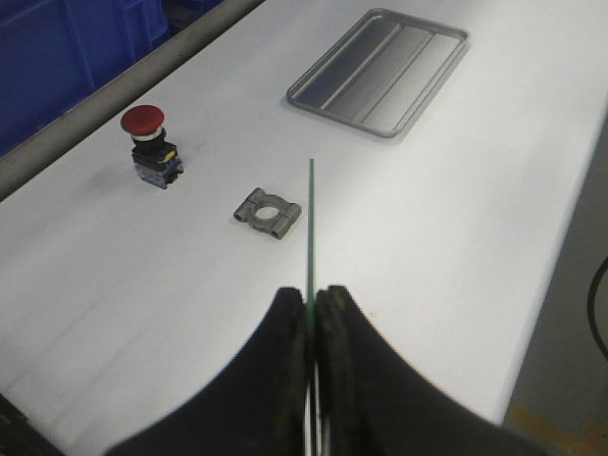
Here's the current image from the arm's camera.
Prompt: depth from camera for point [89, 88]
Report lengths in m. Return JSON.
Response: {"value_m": 0.557}

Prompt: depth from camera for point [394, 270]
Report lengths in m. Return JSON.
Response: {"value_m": 0.432}

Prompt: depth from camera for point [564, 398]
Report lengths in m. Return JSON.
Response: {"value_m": 1.105}

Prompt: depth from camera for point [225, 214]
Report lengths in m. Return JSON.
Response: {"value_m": 0.481}

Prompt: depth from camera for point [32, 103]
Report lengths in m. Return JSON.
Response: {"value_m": 0.501}

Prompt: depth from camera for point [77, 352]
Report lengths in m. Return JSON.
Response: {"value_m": 0.398}

